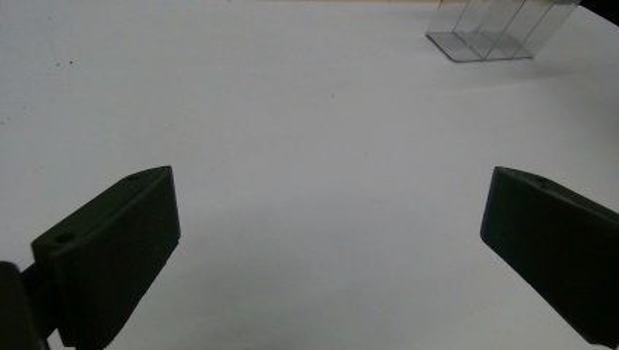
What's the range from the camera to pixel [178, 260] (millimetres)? 157 millimeters, roughly.
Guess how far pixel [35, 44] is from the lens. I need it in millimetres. 236 millimeters or so.
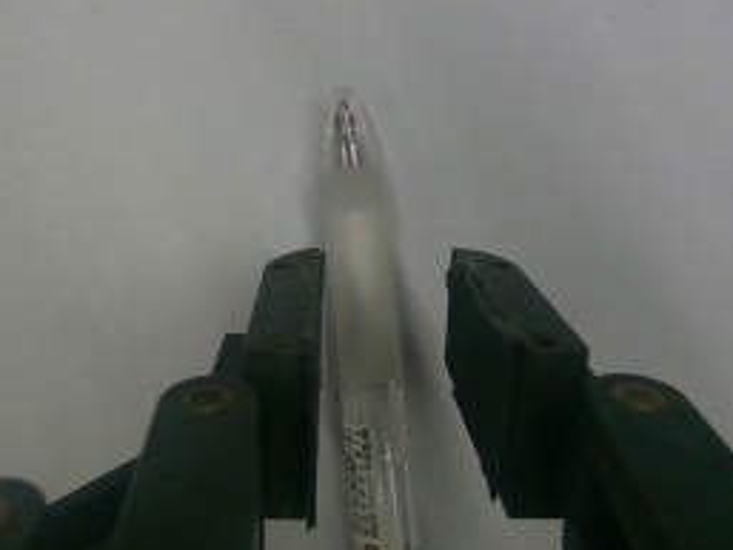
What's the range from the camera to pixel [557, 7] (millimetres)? 129 millimeters, roughly.
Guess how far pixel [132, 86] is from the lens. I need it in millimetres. 117 millimeters or so.
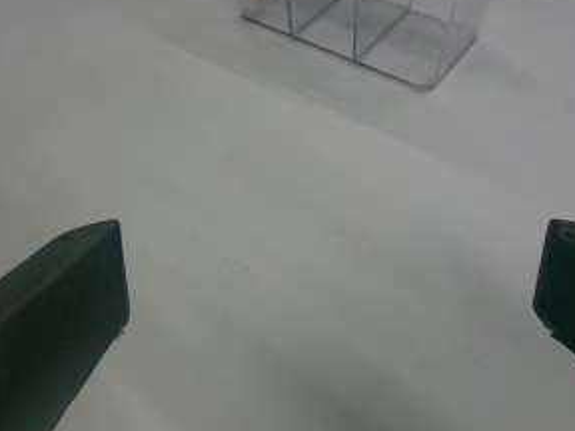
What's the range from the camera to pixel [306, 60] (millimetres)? 232 millimeters, roughly.
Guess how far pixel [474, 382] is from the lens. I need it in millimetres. 138 millimeters or so.
